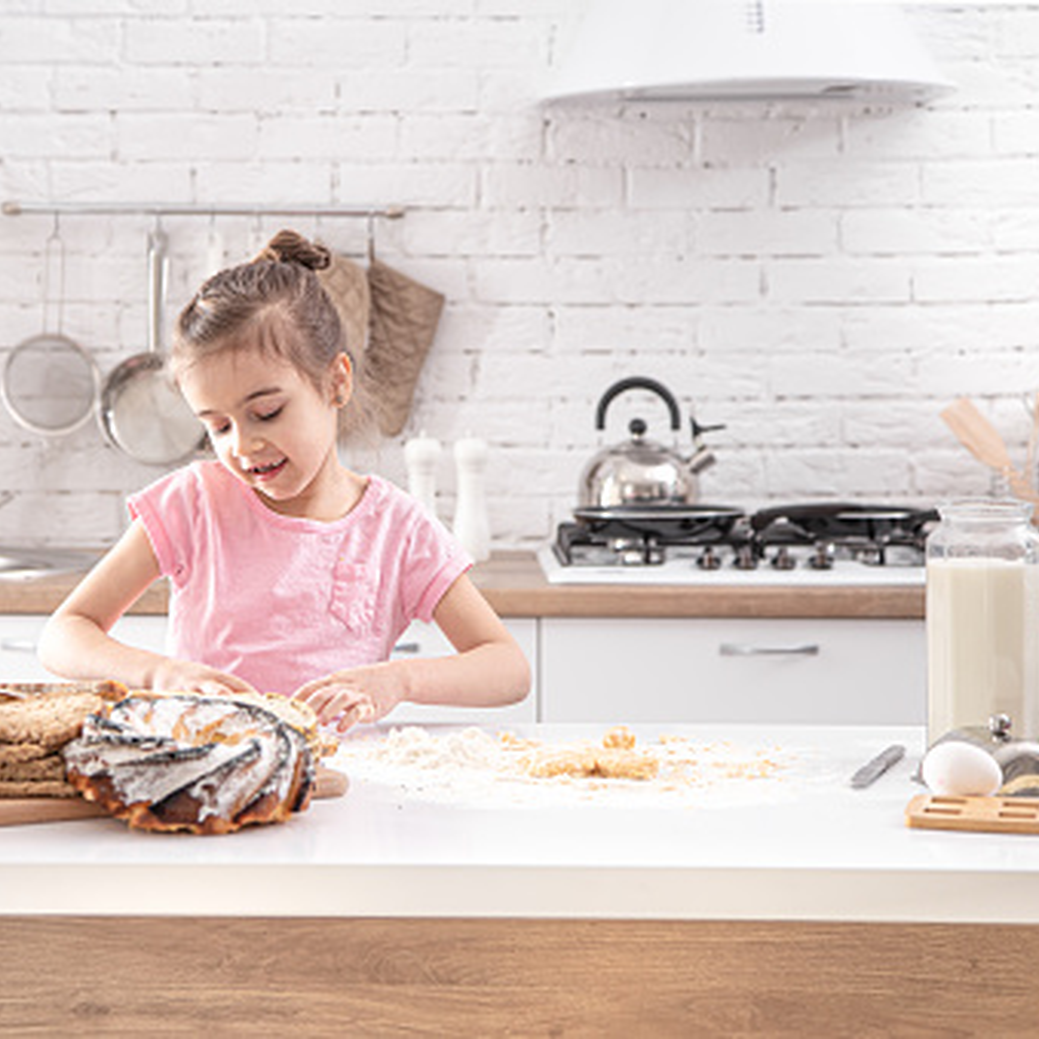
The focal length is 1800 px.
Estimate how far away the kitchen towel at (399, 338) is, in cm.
351.8
